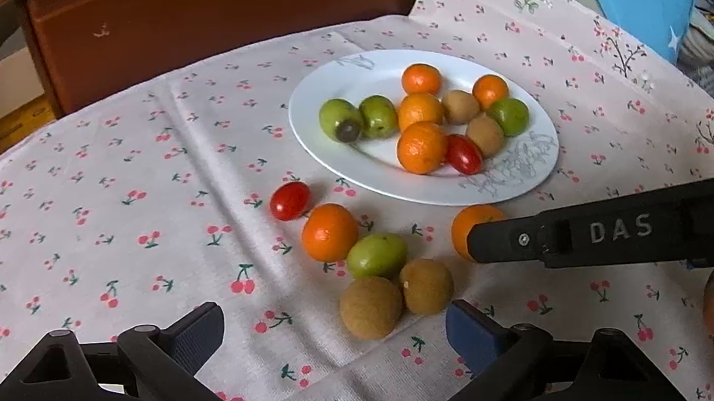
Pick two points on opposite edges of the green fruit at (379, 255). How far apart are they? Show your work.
Actual size ≈ 2.9 cm
Edges: (348, 255), (407, 256)
Size in the image = √((407 - 348)² + (256 - 255)²) = 59 px
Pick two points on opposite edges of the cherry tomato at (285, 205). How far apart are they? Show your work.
Actual size ≈ 2.5 cm
Edges: (274, 216), (307, 186)
Size in the image = √((307 - 274)² + (216 - 186)²) = 45 px
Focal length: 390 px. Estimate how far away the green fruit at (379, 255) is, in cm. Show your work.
Depth = focal length · actual size / size in the image = 390 · 2.9 / 59 = 19.2 cm
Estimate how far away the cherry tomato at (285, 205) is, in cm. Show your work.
Depth = focal length · actual size / size in the image = 390 · 2.5 / 45 = 21.7 cm
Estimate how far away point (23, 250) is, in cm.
20.2
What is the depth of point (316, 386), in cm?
15.6
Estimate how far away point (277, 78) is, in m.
0.34
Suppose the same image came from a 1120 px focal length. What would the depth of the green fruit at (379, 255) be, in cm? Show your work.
Depth = focal length · actual size / size in the image = 1120 · 2.9 / 59 = 55.1 cm
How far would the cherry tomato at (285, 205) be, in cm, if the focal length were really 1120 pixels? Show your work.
Depth = focal length · actual size / size in the image = 1120 · 2.5 / 45 = 62.2 cm
